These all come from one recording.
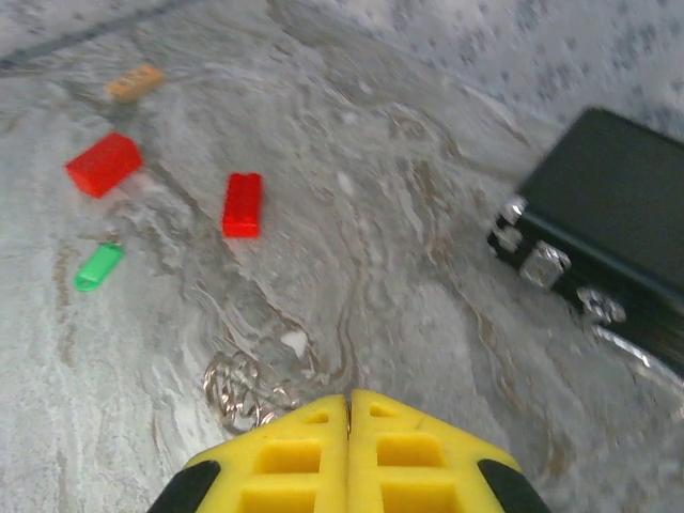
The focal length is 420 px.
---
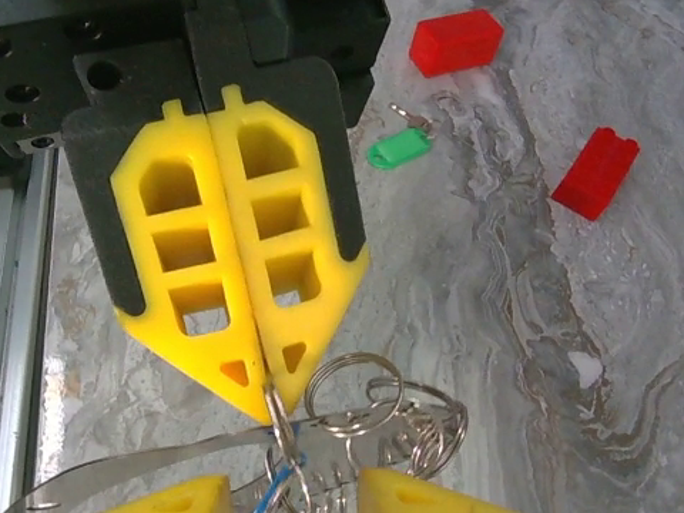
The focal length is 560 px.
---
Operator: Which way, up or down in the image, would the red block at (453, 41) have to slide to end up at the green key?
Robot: down
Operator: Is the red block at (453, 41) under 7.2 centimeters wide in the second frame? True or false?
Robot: True.
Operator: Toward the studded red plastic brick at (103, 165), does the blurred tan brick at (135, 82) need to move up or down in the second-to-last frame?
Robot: down
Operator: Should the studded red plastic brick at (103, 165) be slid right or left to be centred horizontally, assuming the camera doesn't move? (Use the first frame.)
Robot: right
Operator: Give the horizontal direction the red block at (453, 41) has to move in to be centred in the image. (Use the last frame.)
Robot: left
